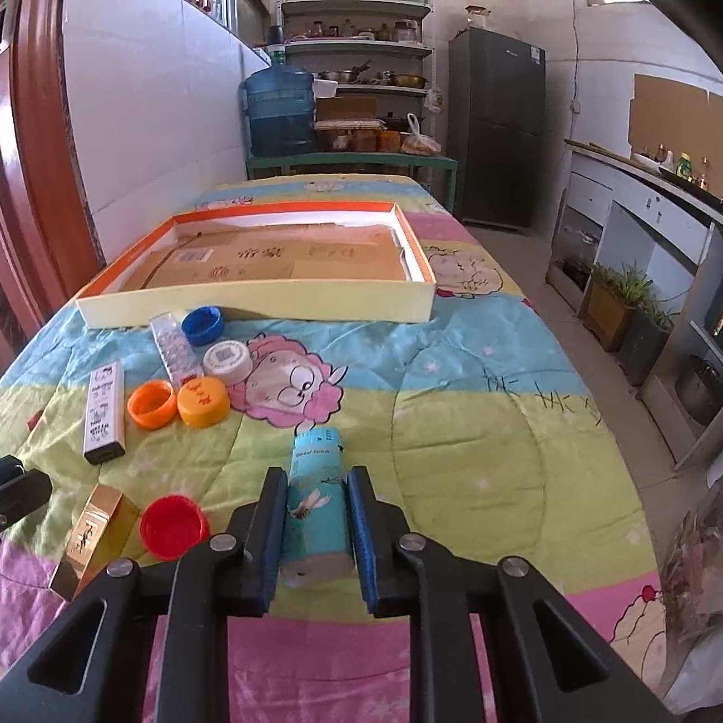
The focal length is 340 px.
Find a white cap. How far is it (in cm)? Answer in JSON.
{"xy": [228, 360], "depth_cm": 20.1}
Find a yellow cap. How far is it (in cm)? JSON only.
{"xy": [203, 400], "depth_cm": 17.8}
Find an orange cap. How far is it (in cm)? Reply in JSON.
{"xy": [154, 400], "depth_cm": 18.9}
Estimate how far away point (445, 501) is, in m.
0.143
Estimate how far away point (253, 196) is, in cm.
57.9
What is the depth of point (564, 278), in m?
1.250
